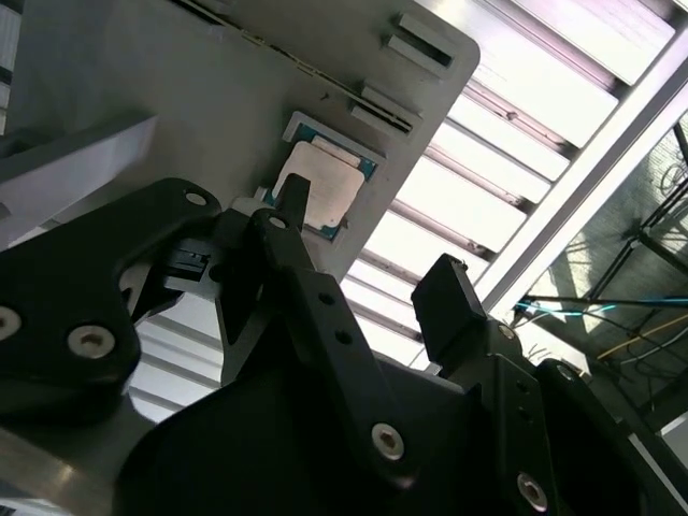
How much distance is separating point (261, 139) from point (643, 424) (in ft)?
4.331

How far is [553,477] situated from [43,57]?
0.933 feet

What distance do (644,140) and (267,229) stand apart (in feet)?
0.800

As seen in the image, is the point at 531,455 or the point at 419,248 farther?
the point at 419,248

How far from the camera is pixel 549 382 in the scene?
109 millimetres

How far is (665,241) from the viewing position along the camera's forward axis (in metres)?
1.172

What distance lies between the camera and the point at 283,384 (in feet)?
0.256

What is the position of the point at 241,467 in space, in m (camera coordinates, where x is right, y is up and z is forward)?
(-0.015, -0.031, 0.061)

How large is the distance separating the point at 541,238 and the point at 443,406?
222mm

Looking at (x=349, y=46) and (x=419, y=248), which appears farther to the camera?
(x=419, y=248)

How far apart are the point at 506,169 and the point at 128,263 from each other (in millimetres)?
231

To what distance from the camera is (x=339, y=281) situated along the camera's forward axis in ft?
0.932

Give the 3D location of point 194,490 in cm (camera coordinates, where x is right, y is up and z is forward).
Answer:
(-1.9, -3.1, 5.5)

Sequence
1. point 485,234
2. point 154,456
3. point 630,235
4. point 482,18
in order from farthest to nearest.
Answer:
point 630,235
point 485,234
point 482,18
point 154,456

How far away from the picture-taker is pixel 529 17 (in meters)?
0.219

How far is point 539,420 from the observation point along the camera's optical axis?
8.6 cm

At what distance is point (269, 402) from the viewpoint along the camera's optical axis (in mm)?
73

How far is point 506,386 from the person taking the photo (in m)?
0.091

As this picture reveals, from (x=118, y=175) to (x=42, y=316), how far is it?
0.218 m

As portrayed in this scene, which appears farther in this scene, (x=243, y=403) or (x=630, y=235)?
(x=630, y=235)

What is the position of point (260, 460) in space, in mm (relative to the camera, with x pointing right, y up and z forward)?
(-12, -31, 63)

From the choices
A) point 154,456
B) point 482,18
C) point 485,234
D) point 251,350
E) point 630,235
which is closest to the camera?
point 154,456

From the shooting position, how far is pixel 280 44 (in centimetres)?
21.9
